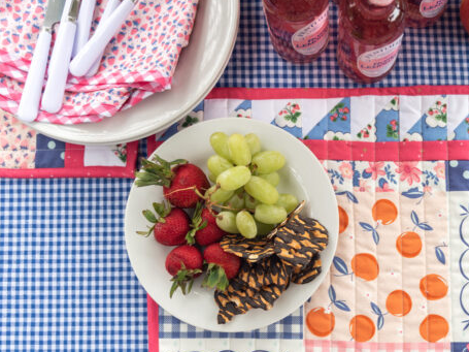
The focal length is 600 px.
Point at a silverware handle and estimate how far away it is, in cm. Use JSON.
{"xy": [35, 78], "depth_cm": 56.9}
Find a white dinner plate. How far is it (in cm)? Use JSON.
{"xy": [292, 182], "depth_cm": 60.7}
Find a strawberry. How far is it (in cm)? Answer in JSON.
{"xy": [174, 180], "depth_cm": 57.3}
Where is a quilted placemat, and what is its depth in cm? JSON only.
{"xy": [415, 285], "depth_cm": 63.2}
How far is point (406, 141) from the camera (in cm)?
63.7
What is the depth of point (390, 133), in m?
0.637
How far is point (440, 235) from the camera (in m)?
0.634
